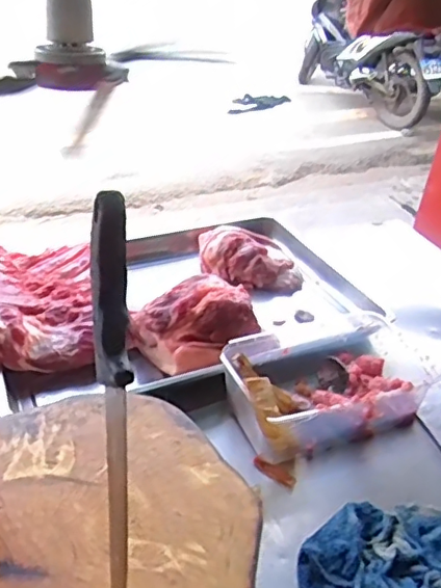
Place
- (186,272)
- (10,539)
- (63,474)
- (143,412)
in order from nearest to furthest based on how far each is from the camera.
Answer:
(10,539) < (63,474) < (143,412) < (186,272)

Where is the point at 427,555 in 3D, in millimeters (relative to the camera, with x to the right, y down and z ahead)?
(208, 261, 632)

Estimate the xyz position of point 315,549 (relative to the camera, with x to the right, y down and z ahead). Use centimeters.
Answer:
(9.5, 25.4, 62.5)

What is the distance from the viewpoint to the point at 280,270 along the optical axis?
3.435ft

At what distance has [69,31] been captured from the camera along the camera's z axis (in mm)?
643

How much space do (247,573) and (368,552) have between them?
16.6 centimetres

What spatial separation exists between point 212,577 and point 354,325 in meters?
0.499

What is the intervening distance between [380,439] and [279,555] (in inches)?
8.51

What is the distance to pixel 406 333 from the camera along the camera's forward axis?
969 mm

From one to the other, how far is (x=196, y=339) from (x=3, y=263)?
33.6cm

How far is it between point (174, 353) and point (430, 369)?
33.3 cm

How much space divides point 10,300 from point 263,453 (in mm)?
405

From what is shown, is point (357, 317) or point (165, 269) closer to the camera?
point (357, 317)

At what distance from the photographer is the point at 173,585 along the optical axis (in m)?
0.503

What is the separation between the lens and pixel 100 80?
64.5cm

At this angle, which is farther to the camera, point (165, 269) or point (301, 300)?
point (165, 269)

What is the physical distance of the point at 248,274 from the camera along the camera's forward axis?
103.1 centimetres

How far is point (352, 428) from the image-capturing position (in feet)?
2.443

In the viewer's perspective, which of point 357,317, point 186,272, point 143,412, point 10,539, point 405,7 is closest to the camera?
point 10,539

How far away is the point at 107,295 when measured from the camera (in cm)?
41.4

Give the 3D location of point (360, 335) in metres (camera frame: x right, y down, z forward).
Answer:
(0.200, 0.057, 0.864)

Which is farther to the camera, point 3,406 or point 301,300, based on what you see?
point 301,300

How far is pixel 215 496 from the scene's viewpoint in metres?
0.576
